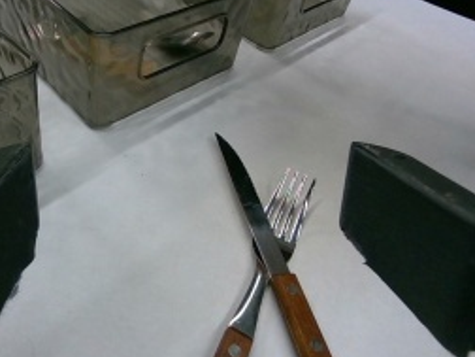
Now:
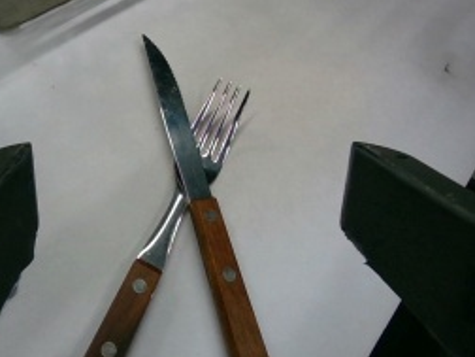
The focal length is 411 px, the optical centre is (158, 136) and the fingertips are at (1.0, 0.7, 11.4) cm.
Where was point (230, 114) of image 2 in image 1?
[298, 200]
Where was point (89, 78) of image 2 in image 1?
[172, 167]
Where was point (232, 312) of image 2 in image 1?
out of view
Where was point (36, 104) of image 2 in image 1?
[129, 188]
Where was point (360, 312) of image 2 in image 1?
out of view
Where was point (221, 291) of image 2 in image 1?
out of view
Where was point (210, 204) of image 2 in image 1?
[290, 279]
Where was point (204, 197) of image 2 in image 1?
[283, 273]
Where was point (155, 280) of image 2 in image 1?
[248, 347]
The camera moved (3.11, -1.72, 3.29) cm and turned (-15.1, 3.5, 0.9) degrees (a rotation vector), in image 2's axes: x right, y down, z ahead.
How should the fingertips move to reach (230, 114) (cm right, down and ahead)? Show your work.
Match in image 1: (298, 200)
Lens distortion: small
Corrected for the turn = (298, 200) rotated by (15.1, -3.5, -0.9) degrees = (270, 89)
Disparity in x = 270 − 230 = 40 px
Pixels from centre = 270 − 158 = 112 px
Depth = (focal length × move right − pixels from centre × move ahead) / disparity = (411 × 3.11 − 112 × 3.29) / 40 = (1278.21 − 368.48) / 40 = 909.73 / 40 = 22.7 cm
Right of the camera = (x − centre x) × depth / focal length = (230 − 158) × 22.7 / 411 = 4.0 cm
Down from the camera = (y − centre y) × depth / focal length = (114 − 136) × 22.7 / 411 = -1.2 cm
Offset = (right, down, depth) − fingertips = (4.0, -1.2, 22.7) − (1.0, 0.7, 11.4) = (3.0, -1.9, 11.3) cm
Would closing now pinch that exact spot? no
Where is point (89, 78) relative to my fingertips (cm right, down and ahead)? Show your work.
Match in image 1: (172, 167)
Lens distortion: small
Corrected for the turn = (172, 167) rotated by (15.1, -3.5, -0.9) degrees = (146, 58)
Disparity in x = 146 − 89 = 57 px
Pixels from centre = 146 − 158 = -12 px
Depth = (focal length × move right − pixels from centre × move ahead) / disparity = (411 × 3.11 − (-12) × 3.29) / 57 = (1278.21 − (-39.48)) / 57 = 1317.69 / 57 = 23.1 cm
Right of the camera = (x − centre x) × depth / focal length = (89 − 158) × 23.1 / 411 = -3.9 cm
Down from the camera = (y − centre y) × depth / focal length = (78 − 136) × 23.1 / 411 = -3.3 cm
Offset = (right, down, depth) − fingertips = (-3.9, -3.3, 23.1) − (1.0, 0.7, 11.4) = (-4.9, -4.0, 11.7) cm
Would closing now pinch that exact spot? no
